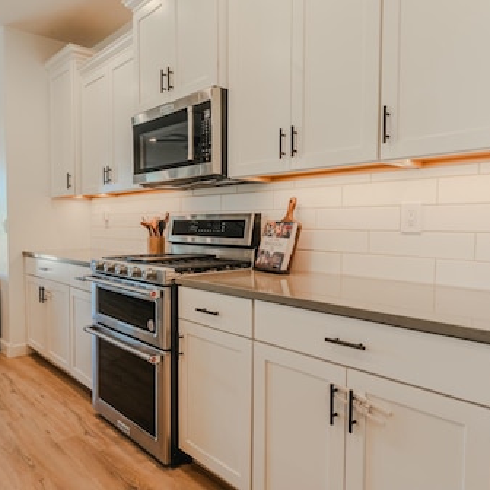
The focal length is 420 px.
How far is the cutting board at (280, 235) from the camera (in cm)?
205.3
